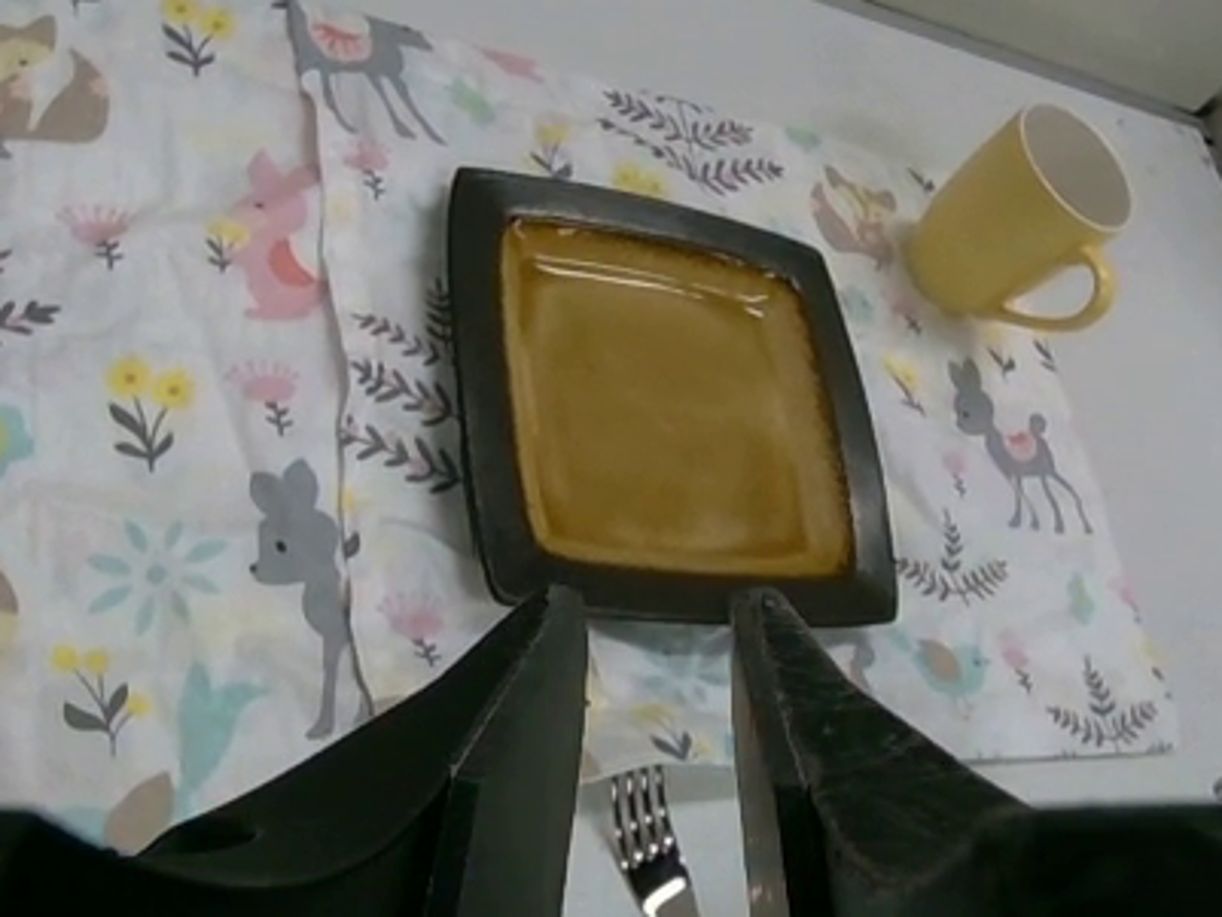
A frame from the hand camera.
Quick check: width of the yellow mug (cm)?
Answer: The yellow mug: about 9.4 cm.
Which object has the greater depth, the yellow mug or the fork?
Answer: The yellow mug lies farther out.
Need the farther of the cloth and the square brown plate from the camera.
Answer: It would be the square brown plate.
